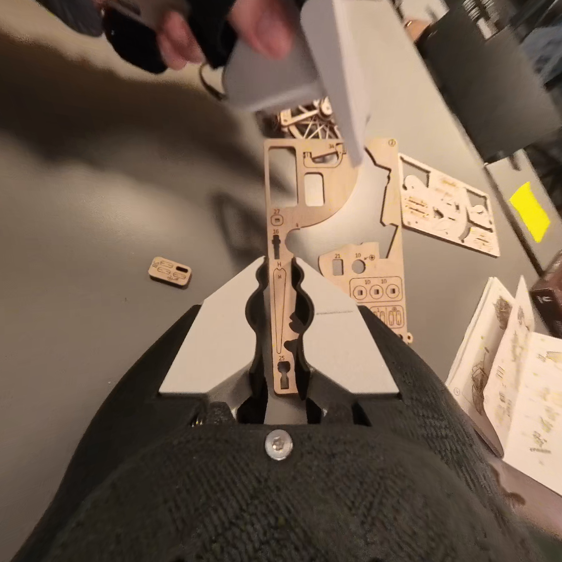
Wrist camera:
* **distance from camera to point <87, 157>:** 14.2 cm.
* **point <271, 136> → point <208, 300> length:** 16.8 cm.
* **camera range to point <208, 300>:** 9.9 cm.
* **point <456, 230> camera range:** 27.3 cm.
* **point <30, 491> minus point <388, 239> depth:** -12.7 cm.
